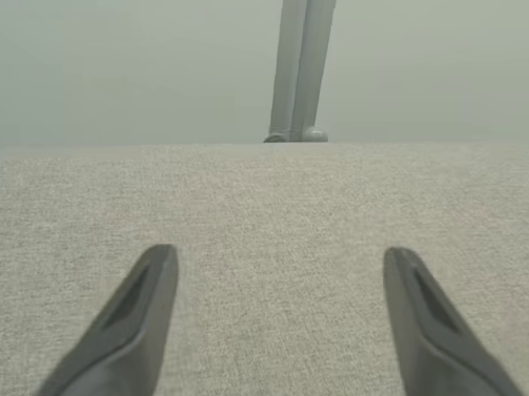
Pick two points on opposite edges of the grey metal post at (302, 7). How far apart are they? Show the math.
Physical size ≈ 6.9 cm
Edges: (282, 5), (335, 11)
Size in the image = √((335 − 282)² + (11 − 5)²) = 53 px
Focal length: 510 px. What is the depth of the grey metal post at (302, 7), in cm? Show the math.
Distance = focal length × physical size / size in the image = 510 × 6.9 / 53 = 66.4 cm
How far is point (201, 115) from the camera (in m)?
0.68
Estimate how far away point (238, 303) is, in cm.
22.7
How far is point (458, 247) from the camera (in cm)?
28.0
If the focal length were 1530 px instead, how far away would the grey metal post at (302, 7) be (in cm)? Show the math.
Distance = focal length × physical size / size in the image = 1530 × 6.9 / 53 = 199.2 cm
